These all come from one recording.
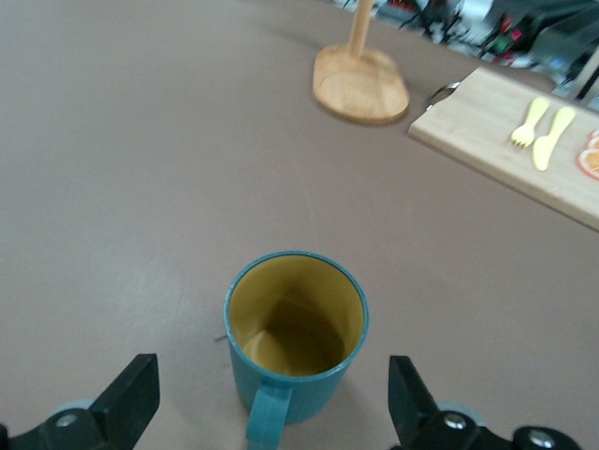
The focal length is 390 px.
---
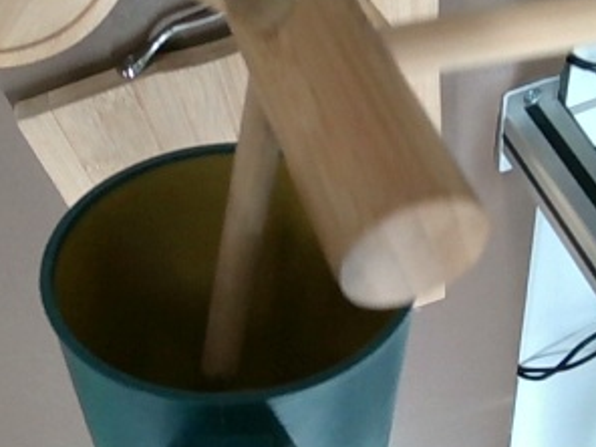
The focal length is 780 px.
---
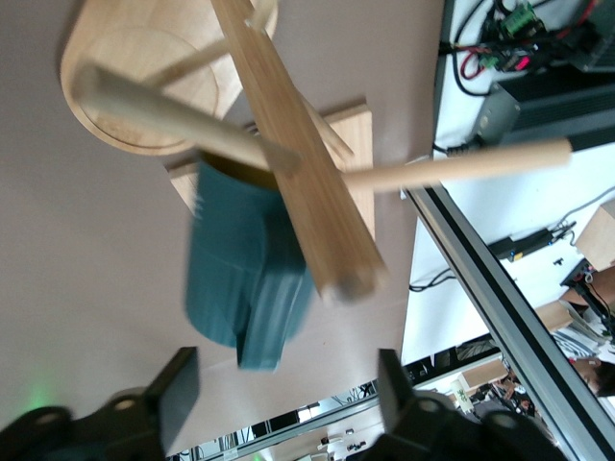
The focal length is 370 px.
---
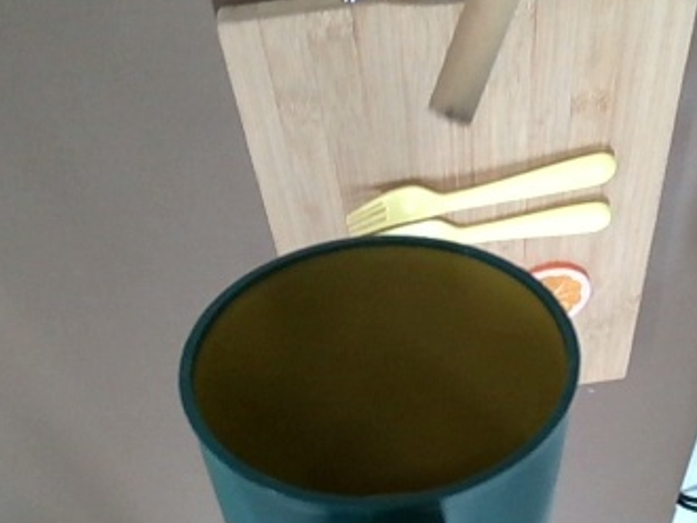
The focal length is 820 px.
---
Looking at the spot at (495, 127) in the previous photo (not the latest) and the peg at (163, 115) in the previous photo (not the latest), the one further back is the spot at (495, 127) in the previous photo (not the latest).
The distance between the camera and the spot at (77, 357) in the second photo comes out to 14.6 cm.
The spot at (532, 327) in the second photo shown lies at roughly 80.9 cm from the camera.
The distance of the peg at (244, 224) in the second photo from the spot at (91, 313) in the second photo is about 5.7 cm.
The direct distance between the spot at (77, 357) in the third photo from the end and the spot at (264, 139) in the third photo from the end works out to 5.4 cm.
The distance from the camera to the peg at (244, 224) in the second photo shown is 15.7 cm.
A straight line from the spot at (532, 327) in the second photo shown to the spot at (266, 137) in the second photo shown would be 71.9 cm long.
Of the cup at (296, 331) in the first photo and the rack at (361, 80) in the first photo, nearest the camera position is the cup.
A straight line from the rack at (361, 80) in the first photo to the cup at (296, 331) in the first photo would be 41.8 cm long.
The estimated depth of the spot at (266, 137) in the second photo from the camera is 14.5 cm.
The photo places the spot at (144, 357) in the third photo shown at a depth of 75.3 cm.
